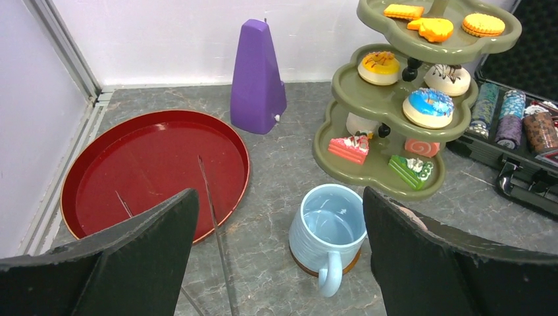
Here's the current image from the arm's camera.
Q1. The surface at (249,95) is how far from the camera?
A1. ~52.3 cm

Q2. Depth-wise, which is further back, the surface at (113,41) or the surface at (26,35)?
A2. the surface at (113,41)

Q3. Which of the two, the surface at (270,63) or the surface at (136,251), is further from the camera?
A3. the surface at (270,63)

Q4. If you stretched a string from the surface at (113,41) straight to the surface at (313,154), how long would it be?
A4. ~48.6 cm

Q5. Estimate the camera's range to the surface at (313,154).
A5. ~54.3 cm

